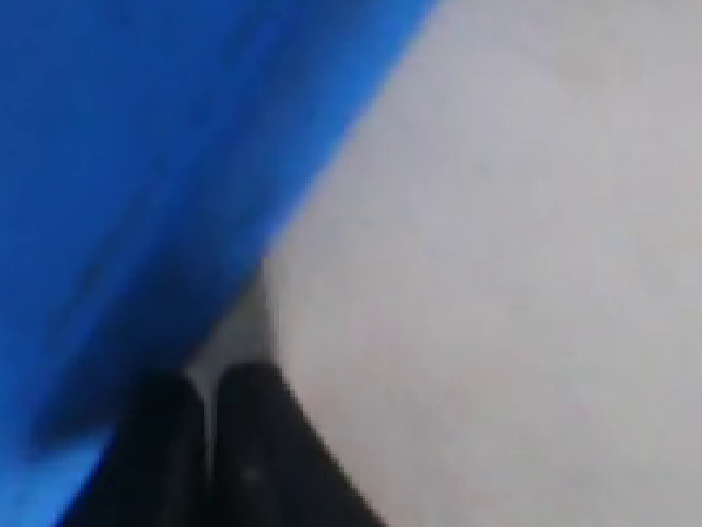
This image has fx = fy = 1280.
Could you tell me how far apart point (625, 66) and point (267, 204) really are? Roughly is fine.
around 0.03 meters
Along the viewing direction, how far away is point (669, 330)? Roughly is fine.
around 0.10 meters
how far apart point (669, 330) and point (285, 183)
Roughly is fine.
around 0.04 meters
